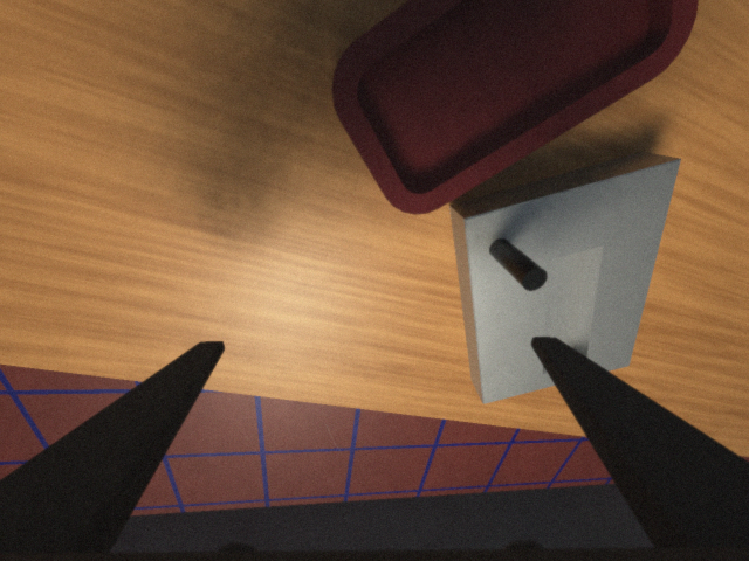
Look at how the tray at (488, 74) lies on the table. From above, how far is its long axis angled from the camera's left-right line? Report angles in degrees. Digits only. 31
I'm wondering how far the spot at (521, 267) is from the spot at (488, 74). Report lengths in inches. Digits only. 2.5
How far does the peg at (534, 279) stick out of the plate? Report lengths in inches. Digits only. 1.0
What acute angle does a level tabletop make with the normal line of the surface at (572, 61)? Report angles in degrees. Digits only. 90
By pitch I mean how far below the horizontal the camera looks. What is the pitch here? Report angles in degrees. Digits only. 59
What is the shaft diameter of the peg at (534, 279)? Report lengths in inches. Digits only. 0.3
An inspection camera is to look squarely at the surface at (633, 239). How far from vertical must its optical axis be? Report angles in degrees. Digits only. 0
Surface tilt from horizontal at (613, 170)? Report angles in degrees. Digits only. 90
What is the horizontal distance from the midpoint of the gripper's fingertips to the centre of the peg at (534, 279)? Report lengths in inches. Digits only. 2.1
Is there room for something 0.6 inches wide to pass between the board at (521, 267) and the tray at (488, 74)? No
